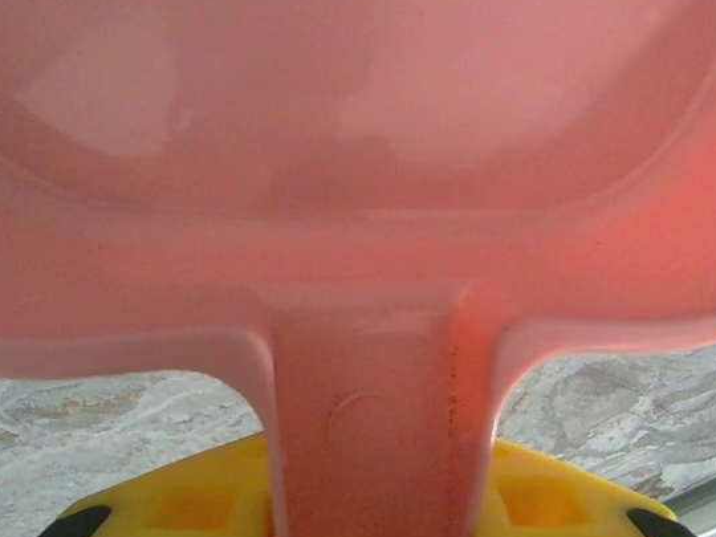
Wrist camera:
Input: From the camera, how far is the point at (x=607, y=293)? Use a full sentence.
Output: Along the camera's viewing axis, the point at (x=607, y=293) is 0.07 m out.
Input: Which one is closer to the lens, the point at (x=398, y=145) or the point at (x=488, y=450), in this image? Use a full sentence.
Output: Of the point at (x=398, y=145) and the point at (x=488, y=450), the one in front from the camera's view is the point at (x=488, y=450).
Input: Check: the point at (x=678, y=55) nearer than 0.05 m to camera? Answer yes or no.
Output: no
